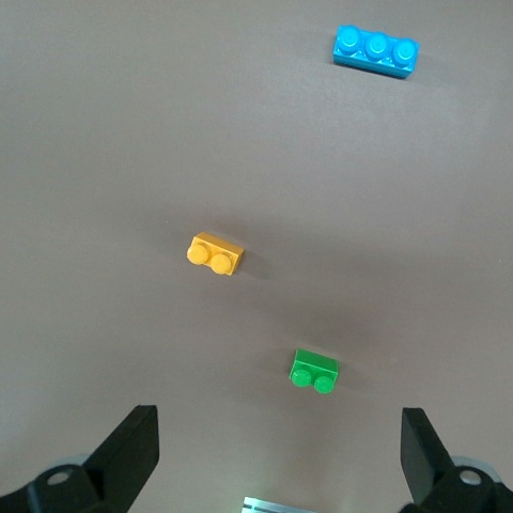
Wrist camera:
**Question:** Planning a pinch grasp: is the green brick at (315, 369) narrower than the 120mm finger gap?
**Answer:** yes

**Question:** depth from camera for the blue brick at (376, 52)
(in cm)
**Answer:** The camera is 45.9cm from the blue brick at (376, 52).

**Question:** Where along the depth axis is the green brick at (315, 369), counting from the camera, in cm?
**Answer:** I'd say 57.1cm.

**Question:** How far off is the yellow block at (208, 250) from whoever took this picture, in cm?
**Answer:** 53.2cm, roughly.

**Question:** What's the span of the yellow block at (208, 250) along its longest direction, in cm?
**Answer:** Estimated 6.3cm.

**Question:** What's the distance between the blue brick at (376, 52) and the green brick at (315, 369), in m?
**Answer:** Somewhere around 0.403m.

